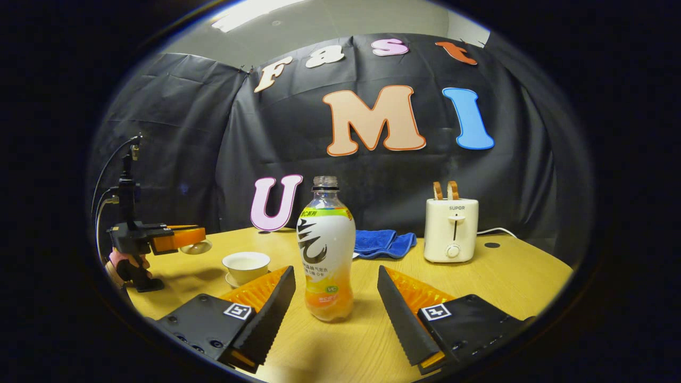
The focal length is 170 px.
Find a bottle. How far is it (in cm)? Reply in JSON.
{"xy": [326, 250], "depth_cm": 15.8}
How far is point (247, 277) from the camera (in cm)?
21.7
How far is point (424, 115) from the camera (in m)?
0.527
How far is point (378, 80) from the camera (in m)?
0.579
